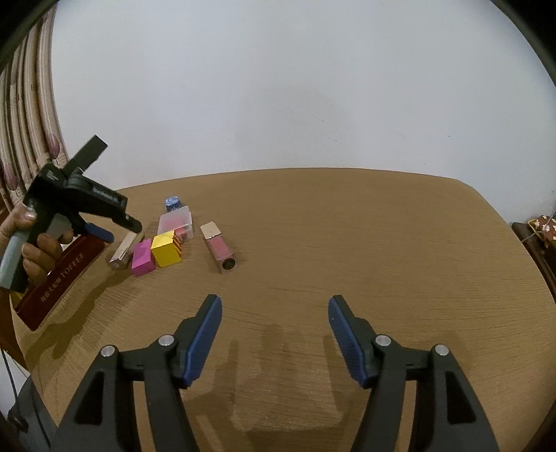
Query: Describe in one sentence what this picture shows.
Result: A brown wooden table against a pale wall holds a group of small colorful objects on its left side, with a hand holding a black gripper device over them and two dark gripper fingers in the foreground.
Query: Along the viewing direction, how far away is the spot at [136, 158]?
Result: 56.2 centimetres
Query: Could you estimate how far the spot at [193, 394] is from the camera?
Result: 11.8 centimetres
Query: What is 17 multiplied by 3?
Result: It's 51.
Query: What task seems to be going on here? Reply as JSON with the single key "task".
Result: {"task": "handling small objects on a table with hand-held grippers"}
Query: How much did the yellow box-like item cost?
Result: The photo can't show what it cost, so I can't tell.
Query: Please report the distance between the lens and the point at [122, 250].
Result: 25.0 centimetres
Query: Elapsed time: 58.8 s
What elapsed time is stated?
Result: The stated elapsed time is 58.8 s.
